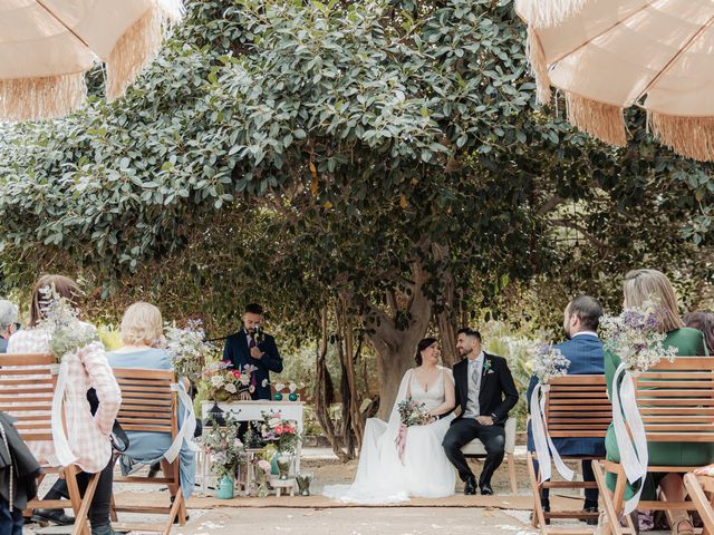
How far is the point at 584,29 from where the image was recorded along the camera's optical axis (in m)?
5.40

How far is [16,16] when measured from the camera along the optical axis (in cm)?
518

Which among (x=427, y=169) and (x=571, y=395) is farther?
(x=427, y=169)

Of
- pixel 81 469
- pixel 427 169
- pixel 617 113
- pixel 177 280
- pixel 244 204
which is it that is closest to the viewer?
pixel 81 469

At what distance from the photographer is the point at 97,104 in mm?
9312

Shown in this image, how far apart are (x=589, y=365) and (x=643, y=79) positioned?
6.79 feet

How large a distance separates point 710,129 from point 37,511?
17.5 feet

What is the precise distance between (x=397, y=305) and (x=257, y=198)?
2.74m

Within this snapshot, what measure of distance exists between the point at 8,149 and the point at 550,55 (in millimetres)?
6980

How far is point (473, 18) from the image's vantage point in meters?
7.82

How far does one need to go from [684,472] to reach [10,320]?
5.55 metres

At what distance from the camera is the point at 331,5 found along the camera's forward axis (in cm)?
771

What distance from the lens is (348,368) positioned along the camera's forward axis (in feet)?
42.8

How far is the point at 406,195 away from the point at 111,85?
13.1 feet

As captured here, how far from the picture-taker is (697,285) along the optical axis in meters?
12.2

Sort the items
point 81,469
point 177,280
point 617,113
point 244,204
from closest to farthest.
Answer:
point 81,469, point 617,113, point 244,204, point 177,280

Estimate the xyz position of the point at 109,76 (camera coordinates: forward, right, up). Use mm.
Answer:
(4996, -1370, 1061)

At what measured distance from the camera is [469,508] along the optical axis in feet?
25.1

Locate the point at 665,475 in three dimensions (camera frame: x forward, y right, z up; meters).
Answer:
(5.21, 1.78, -1.20)

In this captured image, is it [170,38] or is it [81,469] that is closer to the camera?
[81,469]

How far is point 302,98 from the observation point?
24.9ft

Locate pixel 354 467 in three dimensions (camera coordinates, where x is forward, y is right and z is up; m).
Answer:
(12.17, -0.04, -2.70)

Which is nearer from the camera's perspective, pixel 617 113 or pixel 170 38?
pixel 617 113
